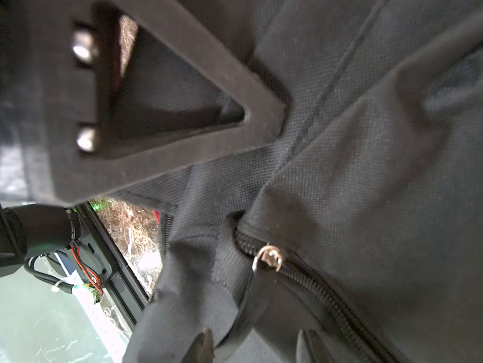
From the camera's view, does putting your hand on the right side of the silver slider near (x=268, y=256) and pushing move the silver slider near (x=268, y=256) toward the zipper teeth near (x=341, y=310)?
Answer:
no
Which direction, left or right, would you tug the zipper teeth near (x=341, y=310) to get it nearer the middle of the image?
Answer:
left
